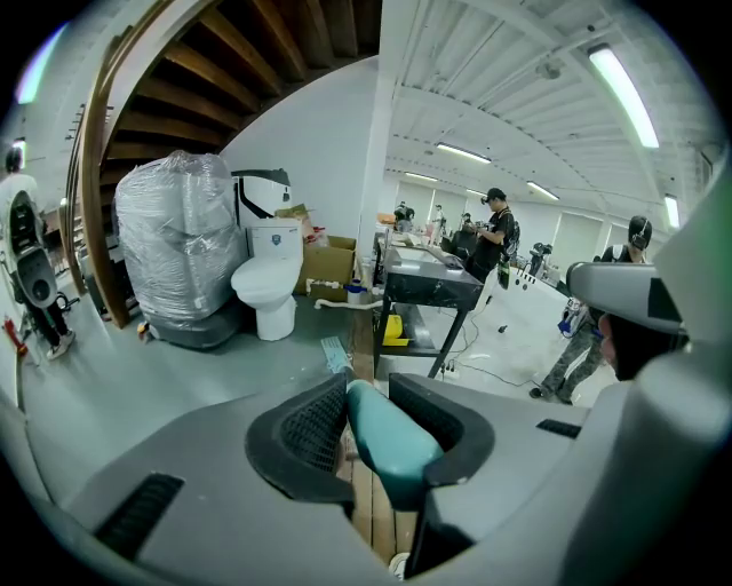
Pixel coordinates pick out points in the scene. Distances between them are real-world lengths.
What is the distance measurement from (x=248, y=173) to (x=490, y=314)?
11.714ft

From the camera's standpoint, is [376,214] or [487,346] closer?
[487,346]

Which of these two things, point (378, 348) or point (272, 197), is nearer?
point (378, 348)

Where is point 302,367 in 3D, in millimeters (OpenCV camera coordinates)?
(-371, 467, 962)

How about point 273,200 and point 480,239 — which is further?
point 480,239

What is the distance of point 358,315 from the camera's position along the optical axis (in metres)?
1.528

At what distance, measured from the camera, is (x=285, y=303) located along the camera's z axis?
1127mm

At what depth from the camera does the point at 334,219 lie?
185.8 centimetres

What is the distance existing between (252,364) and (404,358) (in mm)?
1214

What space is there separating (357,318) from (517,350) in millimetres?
2070

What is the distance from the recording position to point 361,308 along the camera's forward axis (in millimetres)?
1590

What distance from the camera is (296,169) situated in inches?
61.39

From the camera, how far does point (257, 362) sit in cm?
92.2

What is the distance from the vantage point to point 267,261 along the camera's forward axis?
1.102m

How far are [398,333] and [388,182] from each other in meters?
6.844

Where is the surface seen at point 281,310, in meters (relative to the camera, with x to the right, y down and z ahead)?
(-0.548, 0.136, 1.091)

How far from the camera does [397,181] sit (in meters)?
6.175

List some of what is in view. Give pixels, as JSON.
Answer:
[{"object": "mop handle", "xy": [391, 444]}]
